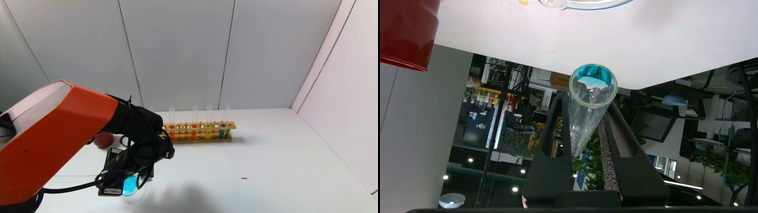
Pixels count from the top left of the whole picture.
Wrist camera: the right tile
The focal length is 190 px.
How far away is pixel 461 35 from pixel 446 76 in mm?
442

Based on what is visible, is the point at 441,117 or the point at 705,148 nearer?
the point at 441,117

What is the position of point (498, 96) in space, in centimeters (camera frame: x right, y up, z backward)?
(-77.0, 10.3, -214.7)

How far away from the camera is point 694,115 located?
2098mm

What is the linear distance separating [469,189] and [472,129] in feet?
4.124

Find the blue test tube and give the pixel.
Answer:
(590, 97)

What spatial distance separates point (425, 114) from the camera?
2.090 feet

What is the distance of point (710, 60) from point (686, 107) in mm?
2185

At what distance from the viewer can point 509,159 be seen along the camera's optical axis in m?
4.031

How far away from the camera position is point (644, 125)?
7.664 ft

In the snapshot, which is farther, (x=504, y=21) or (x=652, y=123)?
(x=652, y=123)

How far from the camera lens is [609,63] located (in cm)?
33.7

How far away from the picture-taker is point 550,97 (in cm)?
294.2

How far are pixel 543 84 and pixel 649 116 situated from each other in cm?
146.6

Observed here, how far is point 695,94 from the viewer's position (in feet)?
5.539

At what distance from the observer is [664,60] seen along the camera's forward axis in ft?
0.877

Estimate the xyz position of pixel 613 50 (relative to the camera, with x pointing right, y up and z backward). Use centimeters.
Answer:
(6.7, 7.8, -27.4)

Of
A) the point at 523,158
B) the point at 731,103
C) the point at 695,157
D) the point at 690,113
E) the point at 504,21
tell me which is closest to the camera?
the point at 504,21
